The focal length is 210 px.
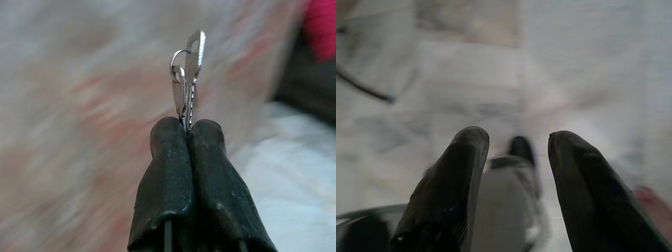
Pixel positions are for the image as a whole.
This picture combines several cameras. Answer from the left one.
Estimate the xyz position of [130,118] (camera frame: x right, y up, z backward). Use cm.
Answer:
(-5.2, 0.9, -28.4)

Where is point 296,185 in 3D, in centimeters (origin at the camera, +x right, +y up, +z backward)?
(54.9, -26.3, -91.2)

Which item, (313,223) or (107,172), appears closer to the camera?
(107,172)

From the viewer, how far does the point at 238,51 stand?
0.409m

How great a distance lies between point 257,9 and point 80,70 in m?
0.345

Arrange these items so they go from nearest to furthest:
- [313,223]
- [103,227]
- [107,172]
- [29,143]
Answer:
[29,143] → [107,172] → [103,227] → [313,223]

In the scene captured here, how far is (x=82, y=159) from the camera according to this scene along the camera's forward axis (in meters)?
0.259

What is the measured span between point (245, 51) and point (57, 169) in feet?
1.287

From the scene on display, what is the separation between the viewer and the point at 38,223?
25.6 centimetres

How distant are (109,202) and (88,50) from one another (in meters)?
0.241

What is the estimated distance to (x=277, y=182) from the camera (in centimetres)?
91.8

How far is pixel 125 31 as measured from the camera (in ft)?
0.712

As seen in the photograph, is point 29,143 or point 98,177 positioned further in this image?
point 98,177

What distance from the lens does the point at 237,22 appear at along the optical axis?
0.359m

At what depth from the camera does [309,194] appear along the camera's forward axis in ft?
2.916

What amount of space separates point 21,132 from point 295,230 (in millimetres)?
948

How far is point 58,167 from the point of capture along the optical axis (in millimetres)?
240

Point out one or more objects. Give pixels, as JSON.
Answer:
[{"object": "keys", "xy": [187, 73]}]
